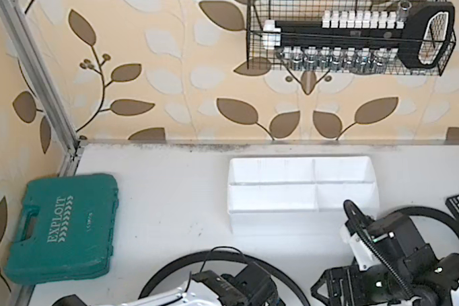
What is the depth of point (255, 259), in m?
0.993
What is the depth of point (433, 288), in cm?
63.1
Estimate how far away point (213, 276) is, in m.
0.690
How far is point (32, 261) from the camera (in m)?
0.981
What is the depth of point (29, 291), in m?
0.997
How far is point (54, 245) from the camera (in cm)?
99.0
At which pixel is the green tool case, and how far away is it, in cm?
(67, 225), 100.9 cm
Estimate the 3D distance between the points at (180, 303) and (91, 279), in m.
0.475
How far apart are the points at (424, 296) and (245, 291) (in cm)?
25.3
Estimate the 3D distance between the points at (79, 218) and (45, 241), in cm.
7.7
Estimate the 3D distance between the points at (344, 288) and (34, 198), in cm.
69.8
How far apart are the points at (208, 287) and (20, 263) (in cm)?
53.2
